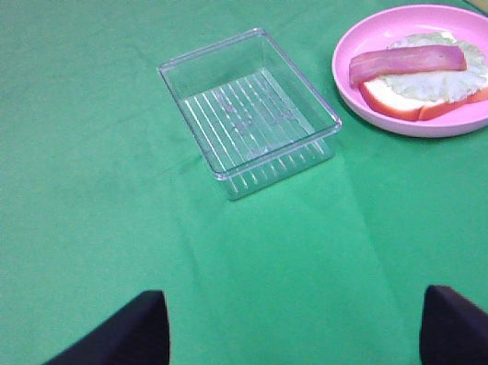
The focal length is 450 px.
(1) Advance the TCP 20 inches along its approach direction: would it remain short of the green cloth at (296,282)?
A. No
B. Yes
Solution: A
